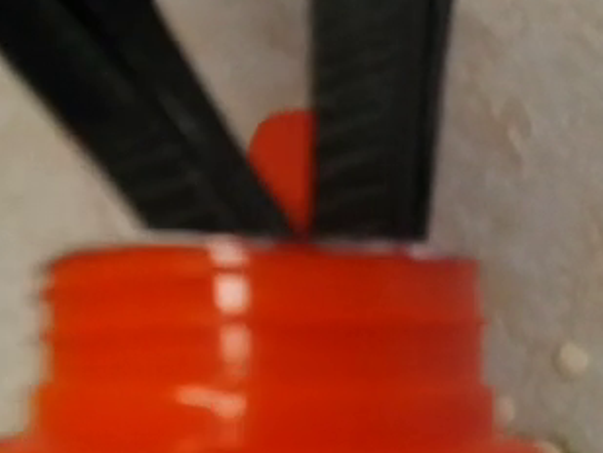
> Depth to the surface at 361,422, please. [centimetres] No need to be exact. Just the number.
7
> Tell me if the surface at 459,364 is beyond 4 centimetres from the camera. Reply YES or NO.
YES
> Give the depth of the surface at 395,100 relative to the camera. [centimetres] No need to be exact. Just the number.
10
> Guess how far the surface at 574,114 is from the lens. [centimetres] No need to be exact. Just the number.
46
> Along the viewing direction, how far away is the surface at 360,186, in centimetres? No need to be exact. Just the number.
10
